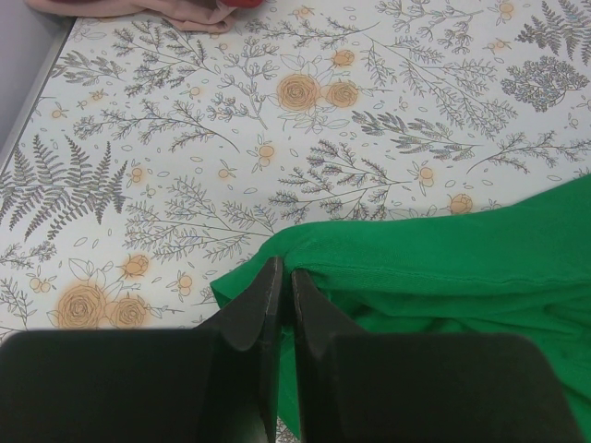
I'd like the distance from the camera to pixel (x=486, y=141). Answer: about 31.1 cm
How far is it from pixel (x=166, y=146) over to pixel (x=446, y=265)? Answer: about 25.1 cm
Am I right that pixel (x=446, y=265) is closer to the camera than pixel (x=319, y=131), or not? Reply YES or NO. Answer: YES
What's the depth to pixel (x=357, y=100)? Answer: about 32.8 cm
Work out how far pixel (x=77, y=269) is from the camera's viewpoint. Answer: about 30.2 cm
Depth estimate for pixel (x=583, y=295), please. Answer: about 25.0 cm
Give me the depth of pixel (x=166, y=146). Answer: about 32.7 cm
